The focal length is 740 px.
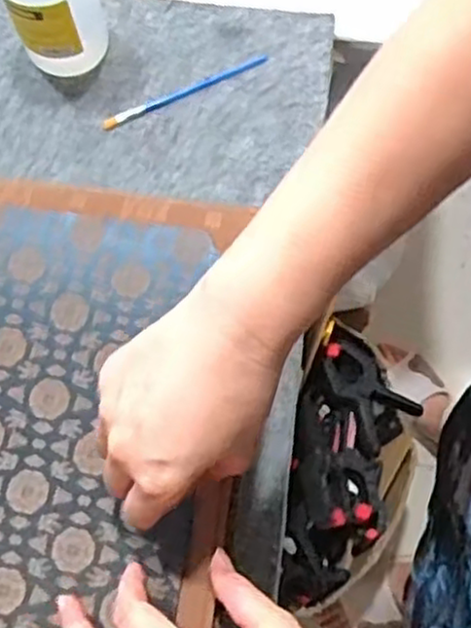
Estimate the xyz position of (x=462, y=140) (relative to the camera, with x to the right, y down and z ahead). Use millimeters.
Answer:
(97, -74, 311)

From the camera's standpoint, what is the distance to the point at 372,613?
122.0 centimetres

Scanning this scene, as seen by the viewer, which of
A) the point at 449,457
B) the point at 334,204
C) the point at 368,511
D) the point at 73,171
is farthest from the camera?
the point at 368,511

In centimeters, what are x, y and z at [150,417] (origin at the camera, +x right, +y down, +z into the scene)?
(-4.1, 4.9, 36.0)

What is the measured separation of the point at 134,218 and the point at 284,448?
8.91 inches

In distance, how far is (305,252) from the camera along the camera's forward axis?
329mm

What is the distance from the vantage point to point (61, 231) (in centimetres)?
49.2

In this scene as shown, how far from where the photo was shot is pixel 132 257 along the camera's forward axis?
1.591ft

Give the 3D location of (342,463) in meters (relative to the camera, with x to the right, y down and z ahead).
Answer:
(0.144, 0.201, 1.008)

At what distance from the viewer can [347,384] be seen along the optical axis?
1083 mm

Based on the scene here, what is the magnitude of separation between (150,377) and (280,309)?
77mm

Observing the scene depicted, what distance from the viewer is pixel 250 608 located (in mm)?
395

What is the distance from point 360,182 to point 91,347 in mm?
222

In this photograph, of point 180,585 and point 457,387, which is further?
point 457,387

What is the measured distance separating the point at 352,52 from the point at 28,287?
41.5cm

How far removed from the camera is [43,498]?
0.447 metres

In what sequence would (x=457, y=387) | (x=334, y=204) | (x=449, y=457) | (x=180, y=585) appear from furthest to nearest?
(x=457, y=387) → (x=449, y=457) → (x=180, y=585) → (x=334, y=204)

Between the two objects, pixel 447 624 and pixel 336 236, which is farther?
pixel 447 624

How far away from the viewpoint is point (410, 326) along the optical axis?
136.2 centimetres

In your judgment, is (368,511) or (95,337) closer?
(95,337)

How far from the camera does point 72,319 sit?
475 mm

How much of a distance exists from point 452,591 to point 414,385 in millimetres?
853

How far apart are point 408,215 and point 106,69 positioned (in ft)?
1.516
